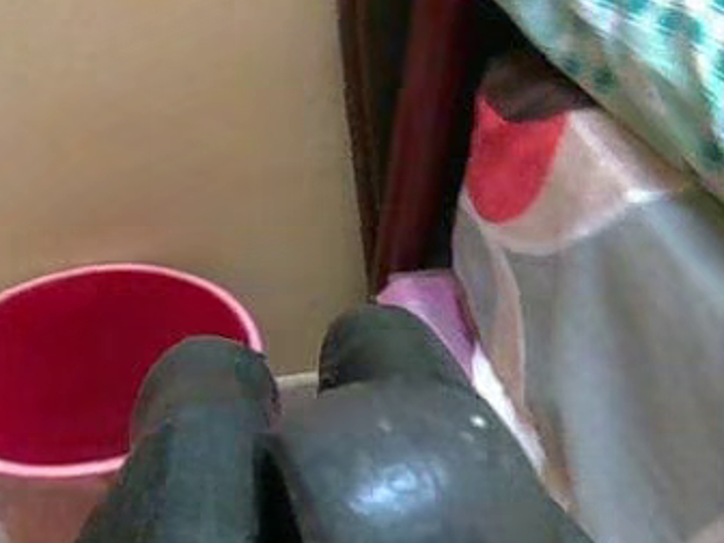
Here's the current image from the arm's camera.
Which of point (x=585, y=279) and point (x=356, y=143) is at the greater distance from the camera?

Point (x=356, y=143), I'd say.

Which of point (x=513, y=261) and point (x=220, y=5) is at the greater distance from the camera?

Point (x=220, y=5), I'd say.

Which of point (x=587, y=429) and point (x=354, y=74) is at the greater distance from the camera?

Point (x=354, y=74), I'd say.

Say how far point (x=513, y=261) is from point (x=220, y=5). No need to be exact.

Somewhere around 329 millimetres.

